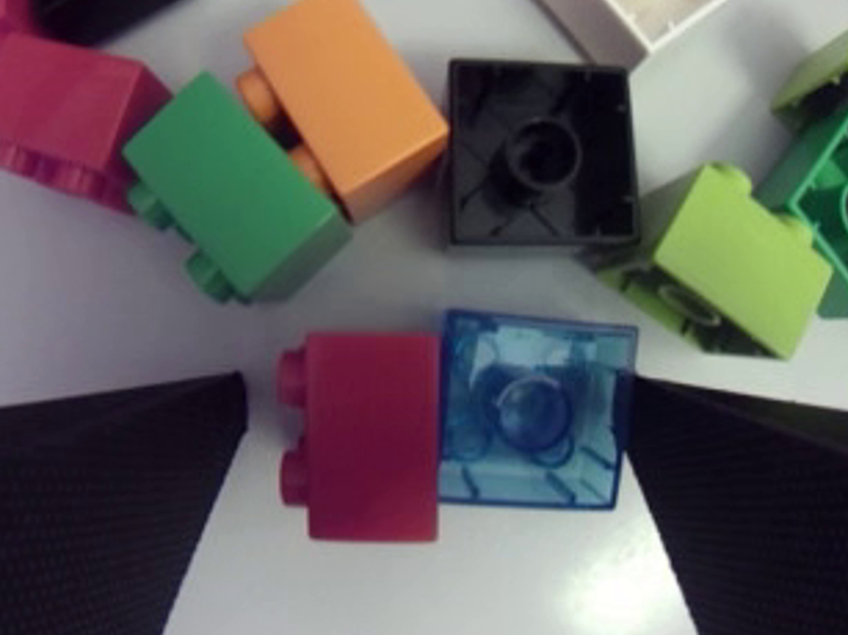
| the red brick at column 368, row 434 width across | 21 mm |
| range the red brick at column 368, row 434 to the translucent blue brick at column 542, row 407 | 28 mm |
